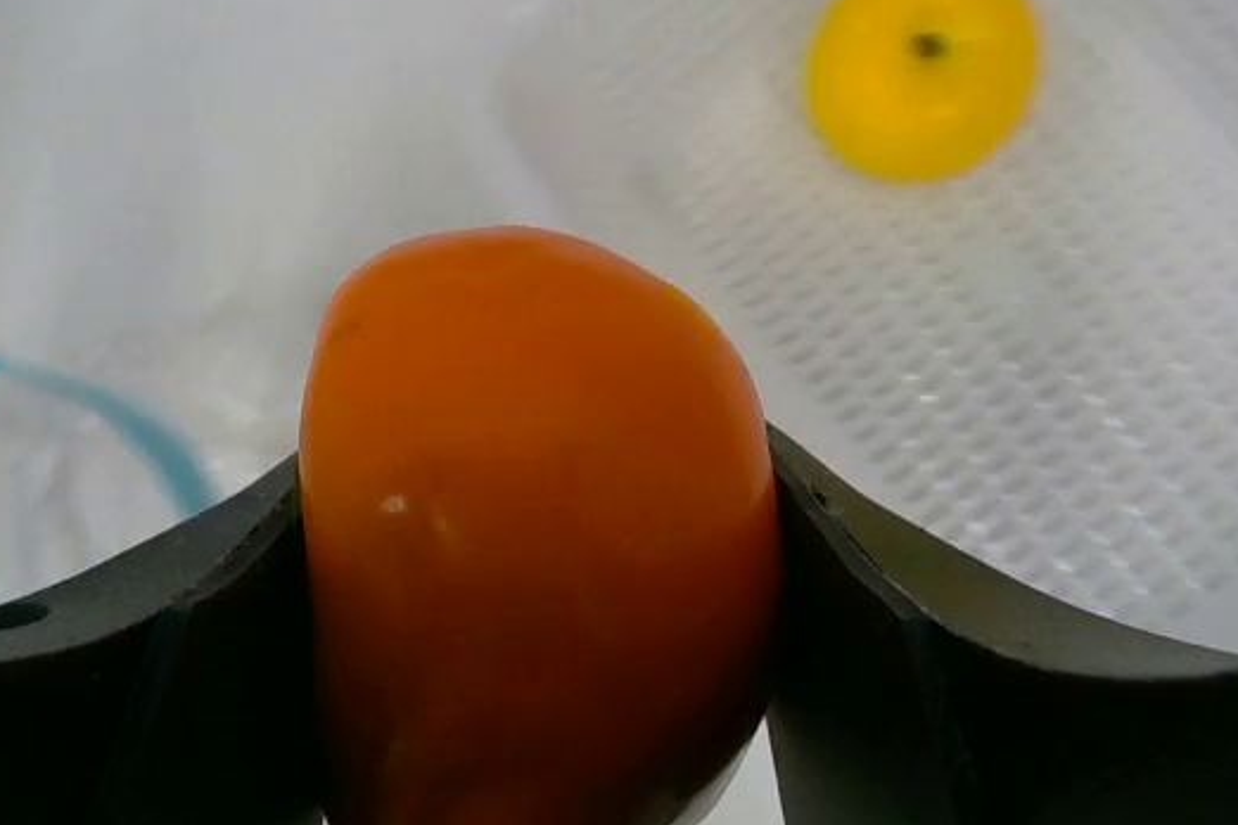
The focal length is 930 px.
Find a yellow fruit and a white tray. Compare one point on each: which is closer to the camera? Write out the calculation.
Yellow fruit: at (923, 53), depth: about 30.2 cm
White tray: at (1061, 352), depth: about 34.9 cm
Comparison: 30.2 < 34.9
Answer: yellow fruit
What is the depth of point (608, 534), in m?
0.091
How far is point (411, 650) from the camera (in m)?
0.087
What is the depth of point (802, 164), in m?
0.376
